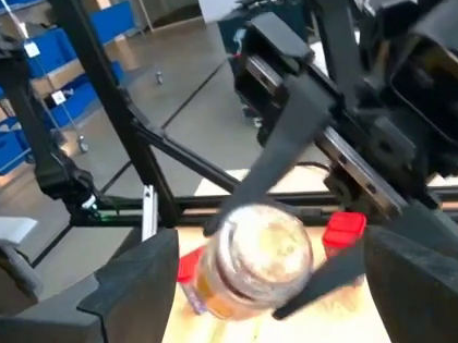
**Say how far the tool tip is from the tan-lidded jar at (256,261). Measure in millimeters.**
~13 millimeters

